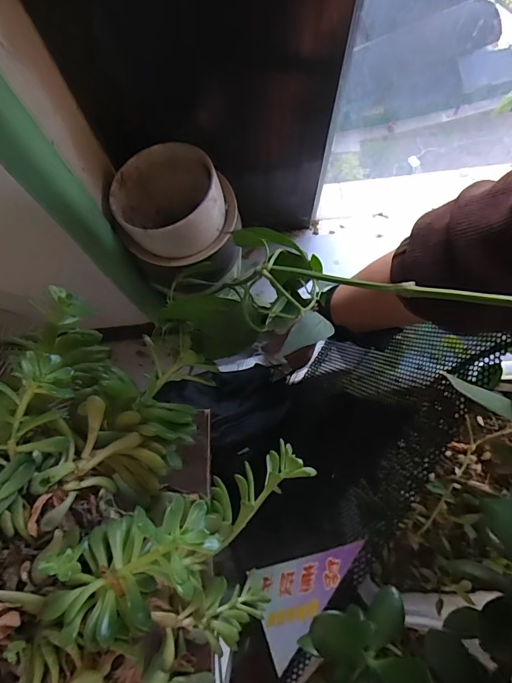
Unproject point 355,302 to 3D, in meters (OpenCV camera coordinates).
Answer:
(0.097, -0.038, 0.405)

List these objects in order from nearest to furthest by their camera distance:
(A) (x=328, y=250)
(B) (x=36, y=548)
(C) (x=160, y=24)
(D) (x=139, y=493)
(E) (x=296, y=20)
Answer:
(B) (x=36, y=548) < (D) (x=139, y=493) < (C) (x=160, y=24) < (E) (x=296, y=20) < (A) (x=328, y=250)

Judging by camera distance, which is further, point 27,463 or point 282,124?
point 282,124

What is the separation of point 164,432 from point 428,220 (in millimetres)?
253

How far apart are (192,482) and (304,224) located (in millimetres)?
439

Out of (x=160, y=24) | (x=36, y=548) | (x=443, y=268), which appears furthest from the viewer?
(x=160, y=24)

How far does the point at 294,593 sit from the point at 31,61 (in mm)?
476

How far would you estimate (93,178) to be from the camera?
397mm

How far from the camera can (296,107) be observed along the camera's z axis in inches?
24.52

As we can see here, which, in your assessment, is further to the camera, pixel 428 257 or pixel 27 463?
pixel 428 257

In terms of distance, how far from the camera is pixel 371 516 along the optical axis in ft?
1.61

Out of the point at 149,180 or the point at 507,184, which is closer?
the point at 507,184

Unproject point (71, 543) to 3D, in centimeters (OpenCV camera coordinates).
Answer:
(-9.6, 10.5, 21.5)

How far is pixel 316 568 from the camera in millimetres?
362

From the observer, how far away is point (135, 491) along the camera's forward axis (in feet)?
0.82

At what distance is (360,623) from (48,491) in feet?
0.71

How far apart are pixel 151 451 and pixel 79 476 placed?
0.04 meters

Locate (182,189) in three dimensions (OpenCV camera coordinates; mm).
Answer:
(-87, -178, 487)

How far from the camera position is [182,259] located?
438 millimetres

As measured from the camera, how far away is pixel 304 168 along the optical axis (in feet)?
2.15

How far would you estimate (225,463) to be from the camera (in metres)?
0.55

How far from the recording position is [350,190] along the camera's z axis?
2.795 ft

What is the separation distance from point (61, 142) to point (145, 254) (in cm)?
12.9
